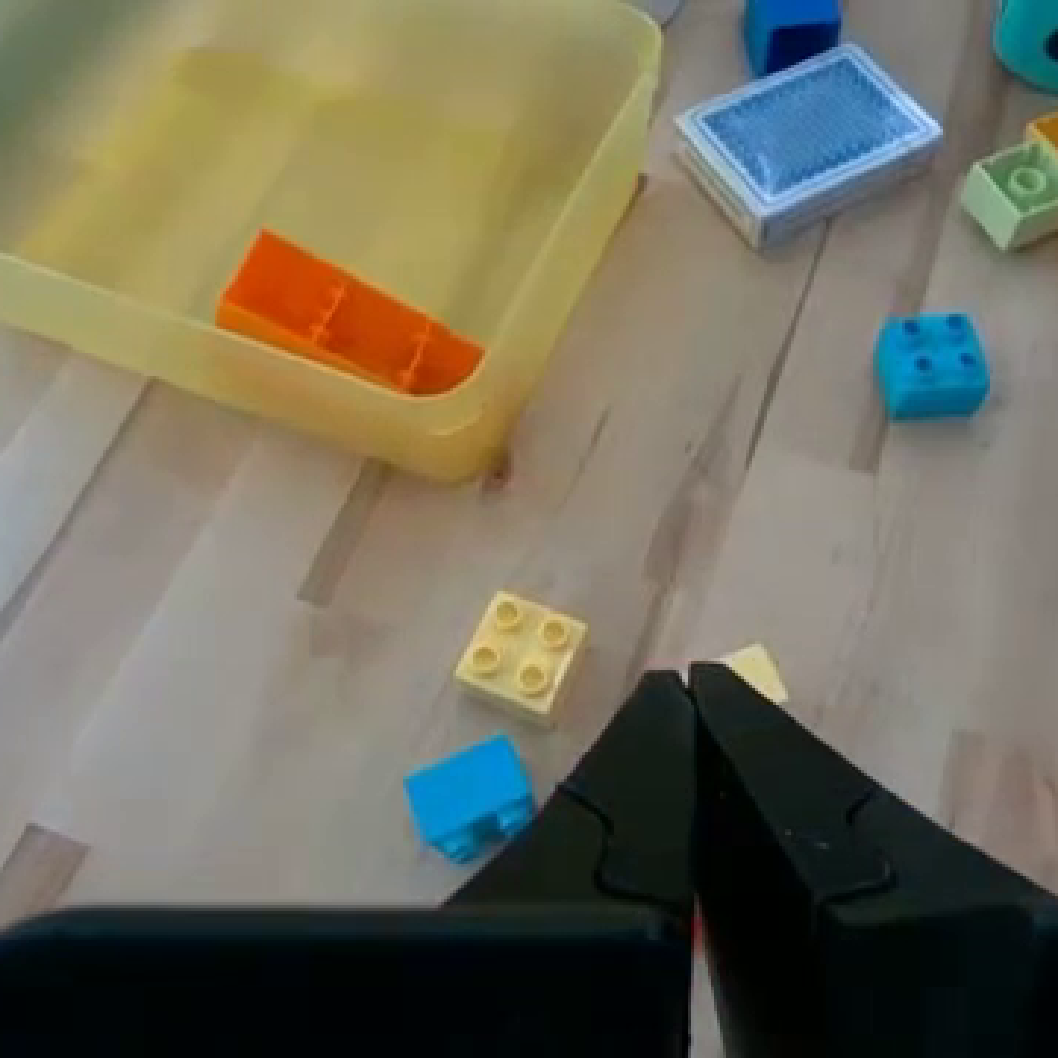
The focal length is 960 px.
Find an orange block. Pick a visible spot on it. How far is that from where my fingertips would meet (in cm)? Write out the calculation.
Where the fingertips would meet: pixel (687, 704), depth ~ 11.0 cm
Orange block: pixel (301, 307), depth ~ 31.1 cm
Forward = object depth - fingertip depth = 31.1 - 11.0 = 20.1 cm
Right of the fingertips ~ -10.8 cm
Down from the fingertips ~ -9.5 cm
Total distance = sqrt(forward**2 + right**2 + down**2) = sqrt(20.1**2 + (-10.8)**2 + (-9.5)**2) = 24.7 cm
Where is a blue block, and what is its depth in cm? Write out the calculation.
Location: (468, 792)
Edges: (418, 827), (525, 778)
Span in pixels = sqrt((525 - 418)**2 + (827 - 778)**2) = 118 px
True span ~ 3.2 cm
Distance = focal length * true span / span in pixels = 960 * 3.2 / 118 = 26.0 cm
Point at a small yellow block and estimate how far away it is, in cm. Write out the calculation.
Location: (515, 665)
Edges: (500, 707), (541, 606)
Span in pixels = sqrt((541 - 500)**2 + (707 - 606)**2) = 109 px
True span ~ 3.4 cm
Distance = focal length * true span / span in pixels = 960 * 3.4 / 109 = 29.9 cm
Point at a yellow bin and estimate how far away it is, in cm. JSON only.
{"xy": [110, 133], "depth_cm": 42.0}
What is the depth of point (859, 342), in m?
0.365
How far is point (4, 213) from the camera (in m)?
0.393
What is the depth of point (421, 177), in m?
0.405
